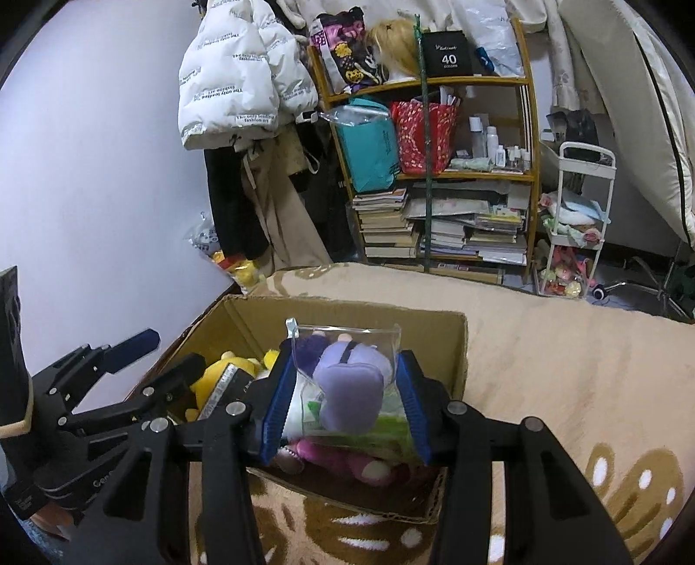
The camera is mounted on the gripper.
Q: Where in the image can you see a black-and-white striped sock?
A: not in view
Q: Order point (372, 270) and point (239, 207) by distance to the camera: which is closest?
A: point (372, 270)
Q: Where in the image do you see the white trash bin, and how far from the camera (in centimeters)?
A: can't see any white trash bin
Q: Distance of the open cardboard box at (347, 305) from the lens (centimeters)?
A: 22.0 cm
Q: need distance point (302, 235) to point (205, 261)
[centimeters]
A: 47.6 cm
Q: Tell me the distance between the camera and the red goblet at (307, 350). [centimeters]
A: not in view
